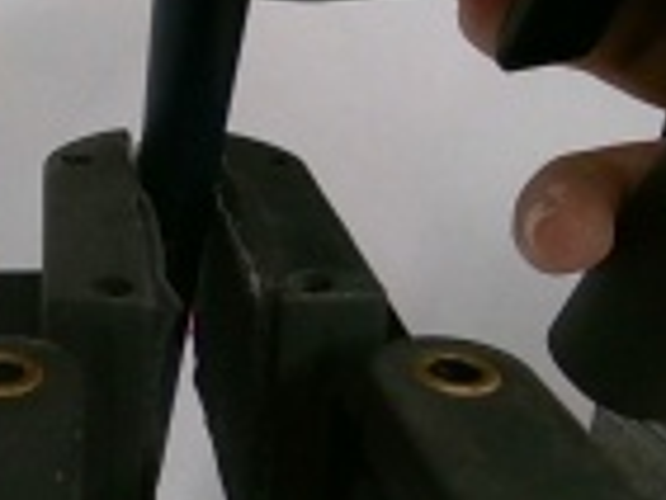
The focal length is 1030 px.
Depth estimate for the spot at pixel (262,332), please.
0.084 meters
How much distance lies between the spot at pixel (370,233) and the spot at pixel (247,426), point to point?
0.202 meters
Depth of the spot at pixel (247,426) from the viewer?
0.087 meters
whether the spot at pixel (521,82) is farther from the viewer than the spot at pixel (432,275)
Yes
